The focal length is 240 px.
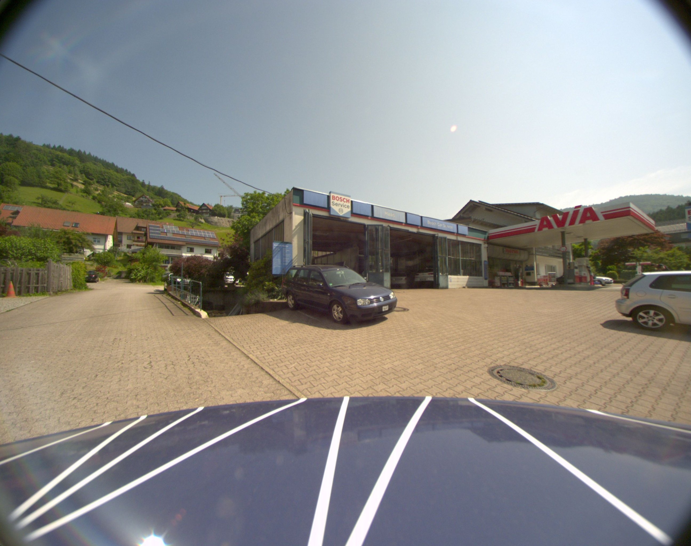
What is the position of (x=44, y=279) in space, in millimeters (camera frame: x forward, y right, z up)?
(12080, -15054, -193)

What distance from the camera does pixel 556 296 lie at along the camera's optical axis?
11.9 metres

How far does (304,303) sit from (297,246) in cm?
476

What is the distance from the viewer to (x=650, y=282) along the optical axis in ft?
19.4

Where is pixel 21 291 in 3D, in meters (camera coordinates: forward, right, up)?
(11.63, -15.62, -0.75)

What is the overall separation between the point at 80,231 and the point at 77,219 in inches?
460

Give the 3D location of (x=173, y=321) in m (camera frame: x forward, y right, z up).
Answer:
(7.52, -5.37, -1.42)

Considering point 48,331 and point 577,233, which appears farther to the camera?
point 577,233

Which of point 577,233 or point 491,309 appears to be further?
point 577,233

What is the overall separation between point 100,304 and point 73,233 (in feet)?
168

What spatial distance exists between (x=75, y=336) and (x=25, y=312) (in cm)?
528

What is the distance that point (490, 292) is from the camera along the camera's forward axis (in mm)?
14187

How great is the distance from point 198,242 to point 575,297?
69.4 m

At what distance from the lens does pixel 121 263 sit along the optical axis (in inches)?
2028

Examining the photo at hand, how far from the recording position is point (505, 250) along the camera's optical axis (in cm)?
2167

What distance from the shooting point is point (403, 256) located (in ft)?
88.8

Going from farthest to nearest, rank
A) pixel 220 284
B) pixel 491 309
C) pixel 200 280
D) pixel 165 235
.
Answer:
pixel 165 235, pixel 220 284, pixel 200 280, pixel 491 309

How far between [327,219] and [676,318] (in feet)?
37.9

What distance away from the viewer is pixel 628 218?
46.6 ft

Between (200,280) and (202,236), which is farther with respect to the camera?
(202,236)

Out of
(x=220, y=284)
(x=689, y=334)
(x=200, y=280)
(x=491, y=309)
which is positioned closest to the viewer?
(x=689, y=334)

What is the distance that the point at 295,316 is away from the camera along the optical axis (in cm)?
799

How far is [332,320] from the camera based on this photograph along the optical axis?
634cm
